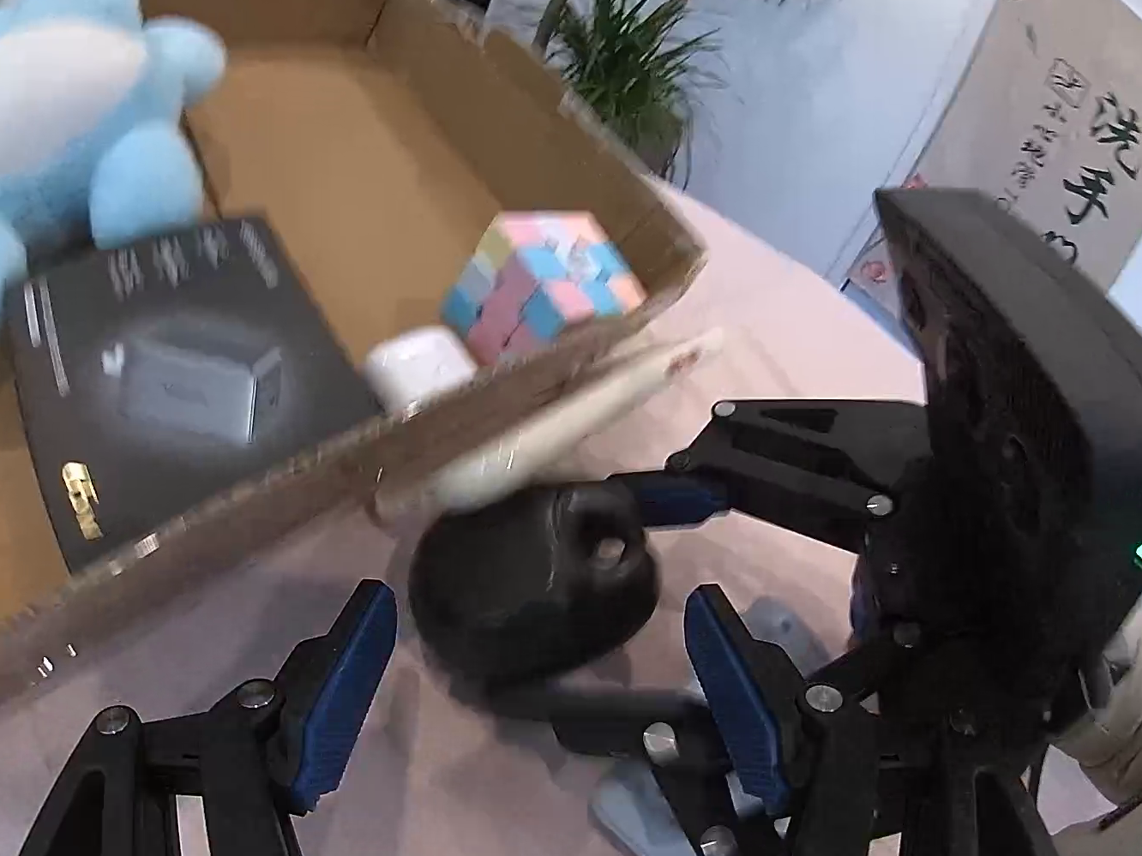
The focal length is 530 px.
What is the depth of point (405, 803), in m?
0.13
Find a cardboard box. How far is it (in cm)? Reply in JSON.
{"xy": [327, 156], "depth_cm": 26.9}
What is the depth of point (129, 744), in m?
0.06
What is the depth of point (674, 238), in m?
0.24
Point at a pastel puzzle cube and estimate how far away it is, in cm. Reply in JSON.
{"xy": [542, 284], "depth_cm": 19.3}
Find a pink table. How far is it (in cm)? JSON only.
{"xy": [790, 319], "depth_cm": 44.6}
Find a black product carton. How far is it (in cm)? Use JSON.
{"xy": [182, 379], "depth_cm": 13.5}
